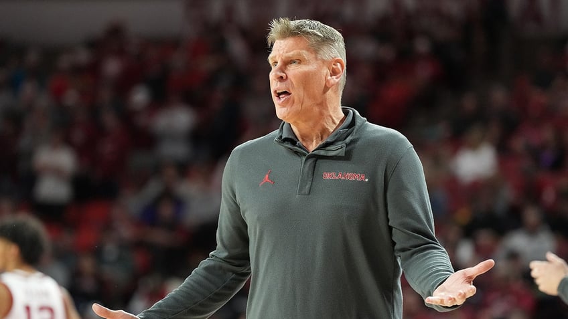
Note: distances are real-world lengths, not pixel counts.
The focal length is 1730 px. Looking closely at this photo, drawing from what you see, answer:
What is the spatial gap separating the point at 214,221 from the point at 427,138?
17.4ft

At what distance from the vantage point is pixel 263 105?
110 feet

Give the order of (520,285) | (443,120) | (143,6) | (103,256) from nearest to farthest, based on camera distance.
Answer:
(520,285), (103,256), (443,120), (143,6)

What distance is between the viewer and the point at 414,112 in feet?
109

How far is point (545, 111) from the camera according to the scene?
28.1 meters

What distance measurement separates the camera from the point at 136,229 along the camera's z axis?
1062 inches

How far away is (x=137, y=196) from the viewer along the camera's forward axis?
29641 millimetres

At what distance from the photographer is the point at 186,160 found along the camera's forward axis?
31500 mm

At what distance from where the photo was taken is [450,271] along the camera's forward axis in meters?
7.13

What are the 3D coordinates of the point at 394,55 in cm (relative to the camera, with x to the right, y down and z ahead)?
(222, -208, 3466)

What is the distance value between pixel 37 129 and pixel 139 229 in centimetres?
609

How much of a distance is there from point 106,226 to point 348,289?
68.1 feet

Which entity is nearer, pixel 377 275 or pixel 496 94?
pixel 377 275

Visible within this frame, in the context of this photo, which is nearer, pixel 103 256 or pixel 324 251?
pixel 324 251

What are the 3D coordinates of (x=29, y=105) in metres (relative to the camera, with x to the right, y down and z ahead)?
(-4.95, -1.04, 33.62)

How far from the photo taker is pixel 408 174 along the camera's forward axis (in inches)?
305

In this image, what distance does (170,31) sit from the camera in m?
40.4

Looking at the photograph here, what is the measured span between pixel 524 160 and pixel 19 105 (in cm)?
1216

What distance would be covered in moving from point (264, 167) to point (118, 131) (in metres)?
24.5

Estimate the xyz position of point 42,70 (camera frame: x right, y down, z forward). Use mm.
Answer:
(-5318, -1962, 38031)

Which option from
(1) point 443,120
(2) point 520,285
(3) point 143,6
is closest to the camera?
(2) point 520,285

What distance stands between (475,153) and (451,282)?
20091mm
